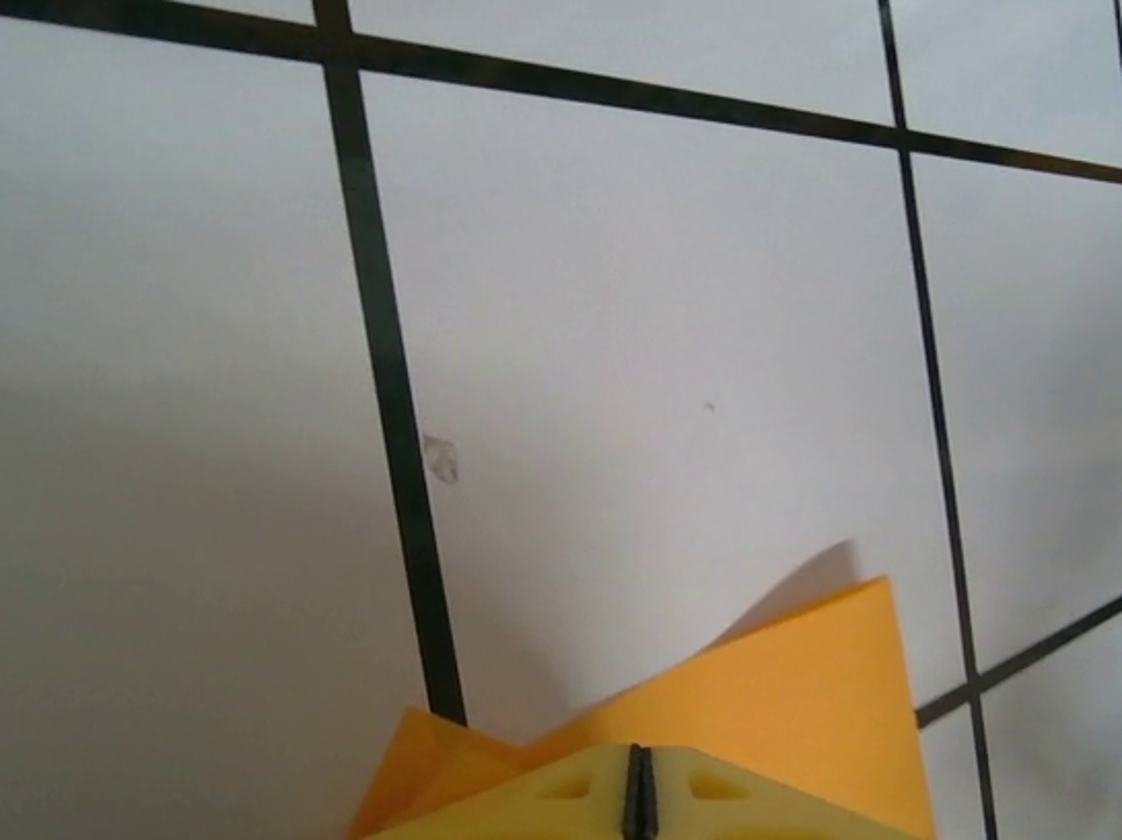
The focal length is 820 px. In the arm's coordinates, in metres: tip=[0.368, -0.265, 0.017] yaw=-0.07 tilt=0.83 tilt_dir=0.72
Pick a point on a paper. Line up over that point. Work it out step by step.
Paper: pixel (779, 678)
Going straight down, the gripper lands at: (600, 768)
Error right in the picture: about 0.028 m
Error up in the picture: about 0.009 m
Picture right, in the arm's axes = (cos(yaw), sin(yaw)) = (cos(-0.07), sin(-0.07)) = (0.998, -0.070)
Picture up, in the arm's axes = (-sin(yaw), cos(yaw)) = (0.070, 0.998)
Move = error right * picture right + error up * picture up = 0.028 * (0.998, -0.070) + 0.009 * (0.070, 0.998) = (0.029, 0.007) m
Goal = tip + move = (0.368, -0.265) + (0.029, 0.007) = (0.397, -0.258) m
Distance to move = sqrt(0.029^2 + 0.007^2) = 0.030 m
Lined up before the move (within 0.02 m)? 0.030 >= 0.02, so no
